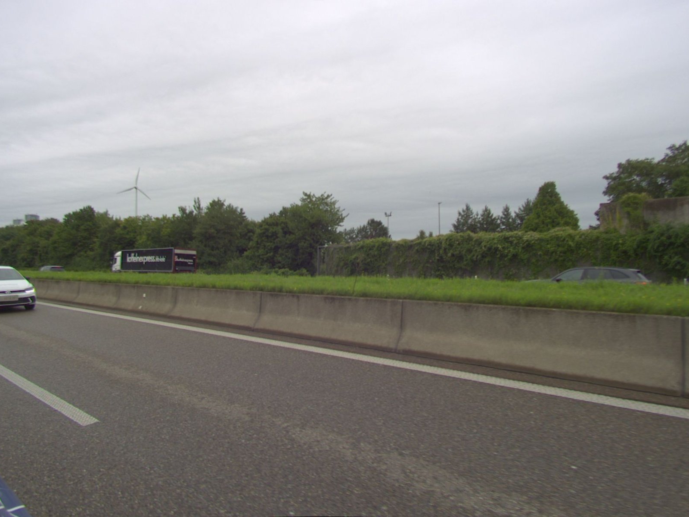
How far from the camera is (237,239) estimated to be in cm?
6920

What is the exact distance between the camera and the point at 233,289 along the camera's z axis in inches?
393

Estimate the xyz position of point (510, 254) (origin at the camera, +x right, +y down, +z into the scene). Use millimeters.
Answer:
(12746, -323, 33898)

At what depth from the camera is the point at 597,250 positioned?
3071cm

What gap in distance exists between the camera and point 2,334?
351 inches

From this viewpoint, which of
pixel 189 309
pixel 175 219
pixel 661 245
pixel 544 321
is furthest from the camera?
pixel 175 219

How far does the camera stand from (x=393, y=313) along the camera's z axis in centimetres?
706

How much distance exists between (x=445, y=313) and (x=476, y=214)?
52.7 meters

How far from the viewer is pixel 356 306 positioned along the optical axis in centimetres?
758

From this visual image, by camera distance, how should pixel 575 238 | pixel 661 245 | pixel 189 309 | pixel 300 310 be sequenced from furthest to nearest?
pixel 575 238
pixel 661 245
pixel 189 309
pixel 300 310

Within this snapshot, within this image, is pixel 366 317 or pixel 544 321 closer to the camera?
pixel 544 321

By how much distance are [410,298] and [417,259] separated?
32.4 meters

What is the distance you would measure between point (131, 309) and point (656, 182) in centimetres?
4570

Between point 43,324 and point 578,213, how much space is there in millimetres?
36978

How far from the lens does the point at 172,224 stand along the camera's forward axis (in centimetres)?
7372

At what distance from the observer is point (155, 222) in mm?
74973

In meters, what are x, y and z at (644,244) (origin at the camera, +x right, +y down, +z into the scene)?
(19.12, -0.86, 28.56)

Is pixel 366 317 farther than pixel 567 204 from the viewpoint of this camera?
No

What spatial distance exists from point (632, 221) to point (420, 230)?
52.2 ft

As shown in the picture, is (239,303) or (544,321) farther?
(239,303)

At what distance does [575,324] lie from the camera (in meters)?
5.51

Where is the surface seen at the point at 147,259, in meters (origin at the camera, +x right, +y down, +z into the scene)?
(-20.73, 0.07, 44.24)

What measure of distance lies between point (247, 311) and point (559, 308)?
6.13 metres
